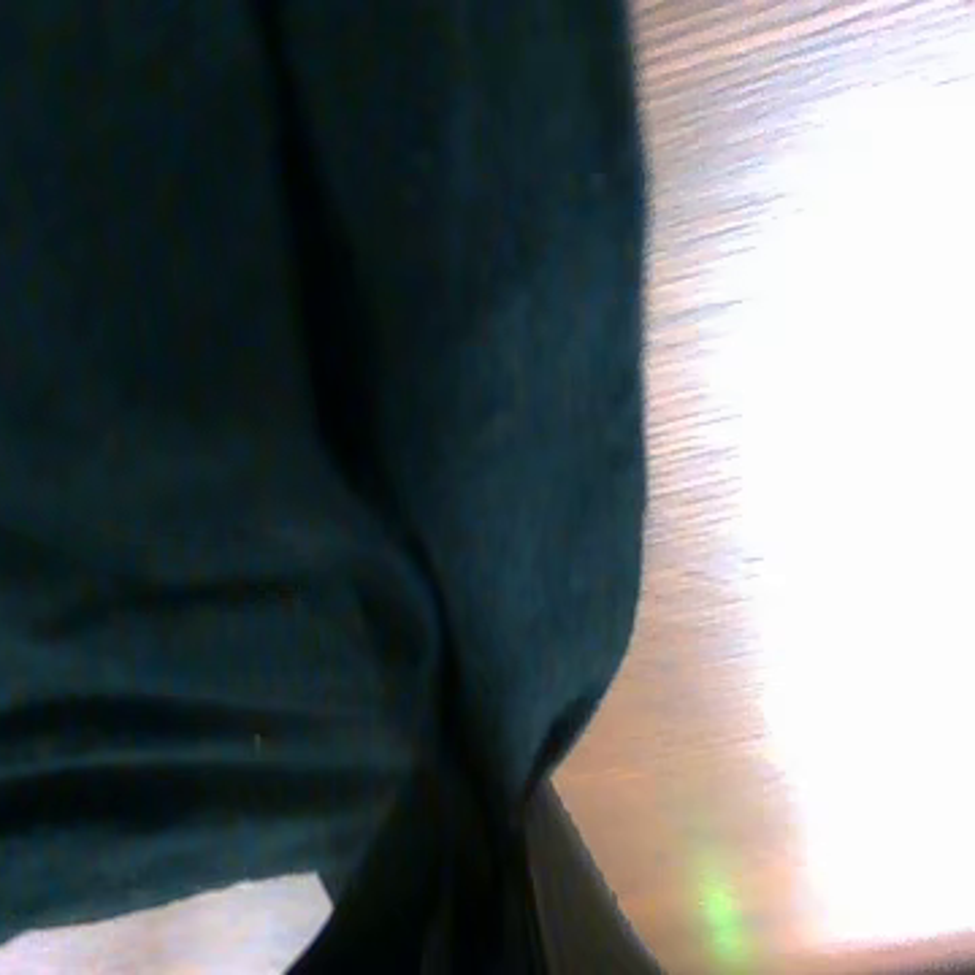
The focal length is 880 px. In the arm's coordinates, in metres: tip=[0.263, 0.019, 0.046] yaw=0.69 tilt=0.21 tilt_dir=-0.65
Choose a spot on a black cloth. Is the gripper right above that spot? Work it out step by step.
Black cloth: at (131, 418)
Going straight down, the gripper lands at: (461, 552)
Error right in the image ≈ -0.045 m
Error up in the image ≈ 0.021 m
Image right, in the arm's axes = (cos(yaw), sin(yaw)) = (cos(0.69), sin(0.69)) = (0.771, 0.637)
Image up, in the arm's axes = (-sin(yaw), cos(yaw)) = (-0.637, 0.771)
Move = error right × image right + error up × image up = -0.045 × (0.771, 0.637) + 0.021 × (-0.637, 0.771) = (-0.048, -0.012) m
New position = tip + move = (0.263, 0.019) + (-0.048, -0.012) = (0.215, 0.007) m
Length of the move = √((-0.048)² + (-0.012)²) = 0.049 m
Lined up (within 0.02 m)? 0.049 ≥ 0.02, so no
